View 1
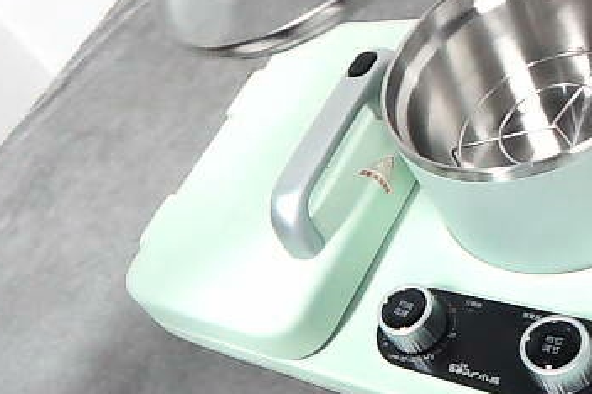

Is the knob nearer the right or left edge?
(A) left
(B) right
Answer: B
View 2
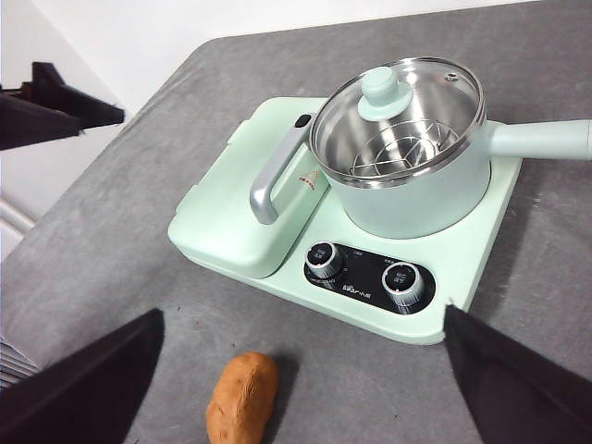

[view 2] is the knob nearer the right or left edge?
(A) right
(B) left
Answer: A
